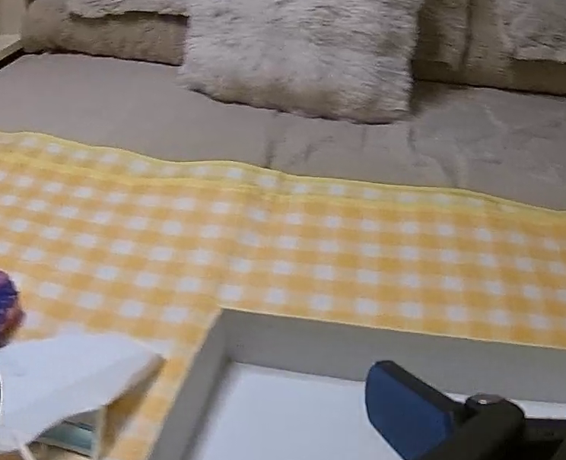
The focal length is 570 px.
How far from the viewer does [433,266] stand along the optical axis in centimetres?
51.4

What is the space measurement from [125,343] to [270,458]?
0.148 meters

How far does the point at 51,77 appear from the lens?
2.840ft

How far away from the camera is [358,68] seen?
0.745 metres

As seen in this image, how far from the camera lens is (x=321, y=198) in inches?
23.78

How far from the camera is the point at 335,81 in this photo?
2.459 ft

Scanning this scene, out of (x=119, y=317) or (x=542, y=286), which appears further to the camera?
(x=542, y=286)

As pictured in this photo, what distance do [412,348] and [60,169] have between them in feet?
1.485

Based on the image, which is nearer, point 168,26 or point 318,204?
point 318,204

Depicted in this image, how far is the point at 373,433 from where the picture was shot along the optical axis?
359mm

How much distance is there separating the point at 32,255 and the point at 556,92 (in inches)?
33.20

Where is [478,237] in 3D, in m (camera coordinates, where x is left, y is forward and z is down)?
(-0.197, 0.547, 0.008)

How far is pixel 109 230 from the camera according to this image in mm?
546

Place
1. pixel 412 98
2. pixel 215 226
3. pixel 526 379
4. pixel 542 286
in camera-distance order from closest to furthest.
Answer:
pixel 526 379, pixel 542 286, pixel 215 226, pixel 412 98

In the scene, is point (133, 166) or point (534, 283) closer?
point (534, 283)

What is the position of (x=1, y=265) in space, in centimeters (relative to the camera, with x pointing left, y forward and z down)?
(26.1, 48.2, 3.4)

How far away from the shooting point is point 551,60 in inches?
33.14

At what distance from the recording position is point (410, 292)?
0.486 metres

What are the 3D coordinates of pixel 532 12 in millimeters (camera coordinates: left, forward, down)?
(-426, 832, -352)

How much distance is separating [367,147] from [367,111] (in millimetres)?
74

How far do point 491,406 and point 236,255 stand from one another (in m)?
0.444

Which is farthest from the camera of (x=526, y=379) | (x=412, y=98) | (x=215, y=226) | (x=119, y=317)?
(x=412, y=98)

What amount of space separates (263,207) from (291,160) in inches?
4.36
